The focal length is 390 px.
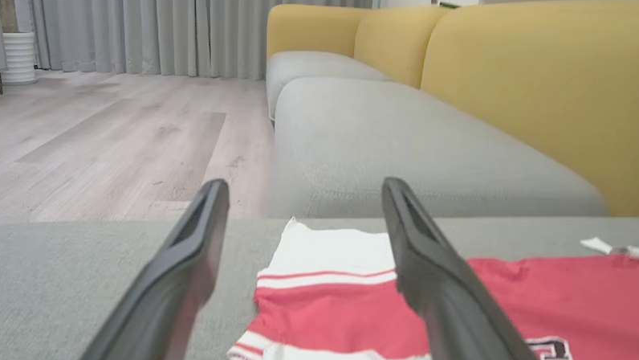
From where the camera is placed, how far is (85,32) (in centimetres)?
319.9

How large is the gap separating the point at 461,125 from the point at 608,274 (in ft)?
2.039

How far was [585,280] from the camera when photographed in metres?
0.340

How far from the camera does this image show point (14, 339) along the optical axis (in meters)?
0.246

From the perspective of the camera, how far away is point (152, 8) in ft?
10.550

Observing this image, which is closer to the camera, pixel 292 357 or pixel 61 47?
pixel 292 357

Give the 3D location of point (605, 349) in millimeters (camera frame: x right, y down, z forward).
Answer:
(187, 111, 264)

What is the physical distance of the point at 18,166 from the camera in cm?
137.0

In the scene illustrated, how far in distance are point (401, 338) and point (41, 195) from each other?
130.9 centimetres

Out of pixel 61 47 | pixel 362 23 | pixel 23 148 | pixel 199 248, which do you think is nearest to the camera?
pixel 199 248

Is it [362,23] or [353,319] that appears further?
[362,23]

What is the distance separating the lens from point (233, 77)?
352.3cm

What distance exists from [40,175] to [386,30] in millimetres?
1710

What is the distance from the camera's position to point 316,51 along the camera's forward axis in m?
2.732

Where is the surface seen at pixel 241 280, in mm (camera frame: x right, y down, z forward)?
(-63, 81, 317)

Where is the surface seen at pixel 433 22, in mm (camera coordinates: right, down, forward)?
(472, -652, 1608)

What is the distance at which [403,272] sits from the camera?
0.291 feet

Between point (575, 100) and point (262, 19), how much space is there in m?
3.033

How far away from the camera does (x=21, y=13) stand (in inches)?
118.70

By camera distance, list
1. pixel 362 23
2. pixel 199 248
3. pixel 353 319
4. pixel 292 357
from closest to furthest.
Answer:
pixel 199 248 → pixel 292 357 → pixel 353 319 → pixel 362 23

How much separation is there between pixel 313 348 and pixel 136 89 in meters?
2.936

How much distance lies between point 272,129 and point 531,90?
52.14 inches

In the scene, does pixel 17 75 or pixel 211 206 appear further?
pixel 17 75
